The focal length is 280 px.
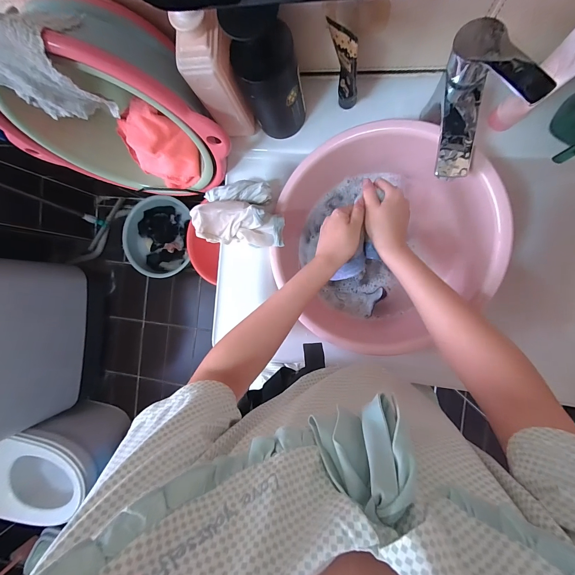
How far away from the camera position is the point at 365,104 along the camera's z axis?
47.5 cm

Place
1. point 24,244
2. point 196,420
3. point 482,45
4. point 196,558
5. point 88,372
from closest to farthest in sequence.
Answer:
point 196,558 → point 196,420 → point 482,45 → point 24,244 → point 88,372

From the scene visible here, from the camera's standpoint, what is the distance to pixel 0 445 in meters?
1.173

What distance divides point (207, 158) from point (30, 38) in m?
0.235

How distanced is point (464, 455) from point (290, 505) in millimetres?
146

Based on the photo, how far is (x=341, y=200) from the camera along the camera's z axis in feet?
1.785

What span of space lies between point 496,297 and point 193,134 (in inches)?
22.12

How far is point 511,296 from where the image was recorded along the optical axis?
47.8 cm

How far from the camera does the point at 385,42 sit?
15.34 inches

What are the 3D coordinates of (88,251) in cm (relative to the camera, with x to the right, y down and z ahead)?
(-113.3, -20.2, 160.0)

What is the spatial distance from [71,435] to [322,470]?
1794 millimetres

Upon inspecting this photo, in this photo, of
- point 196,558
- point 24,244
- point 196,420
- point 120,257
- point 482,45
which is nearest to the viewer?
point 196,558

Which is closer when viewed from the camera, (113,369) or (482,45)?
(482,45)

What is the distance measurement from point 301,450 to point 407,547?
0.290 feet

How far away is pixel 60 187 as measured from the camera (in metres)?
1.407

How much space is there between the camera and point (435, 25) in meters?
0.369

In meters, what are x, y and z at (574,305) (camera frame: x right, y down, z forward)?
(0.448, 0.028, 0.440)

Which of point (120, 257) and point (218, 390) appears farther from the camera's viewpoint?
point (120, 257)

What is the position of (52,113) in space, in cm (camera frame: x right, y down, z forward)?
(-34.9, -25.8, 41.8)

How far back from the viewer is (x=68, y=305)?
1.359m

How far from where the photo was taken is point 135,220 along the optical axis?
1428 mm

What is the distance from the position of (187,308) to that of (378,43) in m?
1.405

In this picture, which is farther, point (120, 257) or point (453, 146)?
point (120, 257)
